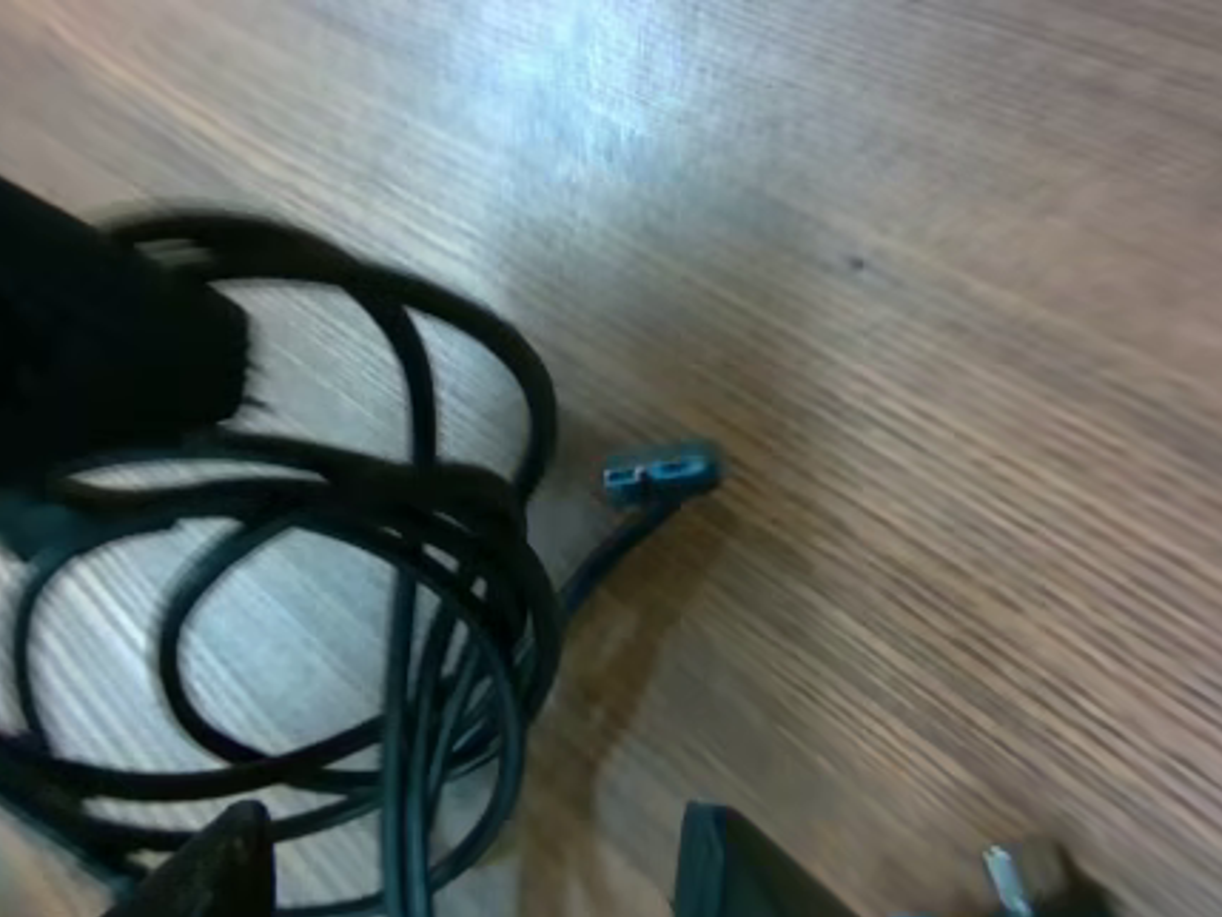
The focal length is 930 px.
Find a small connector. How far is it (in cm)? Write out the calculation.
Pixel: (673, 471)
Edge pixels: (605, 485), (717, 464)
Apparent size = √((717 - 605)² + (485 - 464)²) = 114 px
Actual size ≈ 2.5 cm
Depth = focal length × actual size / apparent size = 930 × 2.5 / 114 = 20.4 cm
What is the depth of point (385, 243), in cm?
24.5
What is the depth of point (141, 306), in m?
0.118
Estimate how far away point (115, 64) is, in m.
0.300
